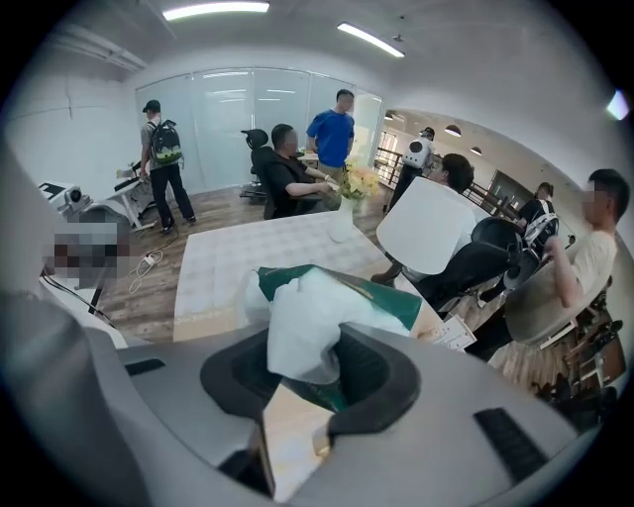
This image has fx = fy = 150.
Question: Camera-wise, the point at (343, 307) or the point at (207, 199), which is closer? Tell me briefly.
Answer: The point at (343, 307), by the look of it.

Question: How far would I have to move to get from the point at (278, 157) to the pack at (327, 298) in a straight line? A rough figure will do. Tell me briefly.
Answer: Best guess: 4 feet.

Question: Is the point at (372, 118) less than 5 feet from the camera?
Answer: no

Question: distance camera the point at (361, 122)
A rough figure will do. Answer in a sentence.
Answer: I'd estimate 10 feet.

Question: Which object, the pack at (327, 298) or the point at (187, 318), has more distance to the camera? Answer in a sentence.
Answer: I'd go with the point at (187, 318).

Question: Say the depth of the point at (278, 157). A rough figure will do. Tell me briefly.
Answer: Close to 4 feet.

Question: Check whether the distance from the camera to the point at (226, 201) is below 5.3 feet.
Answer: no

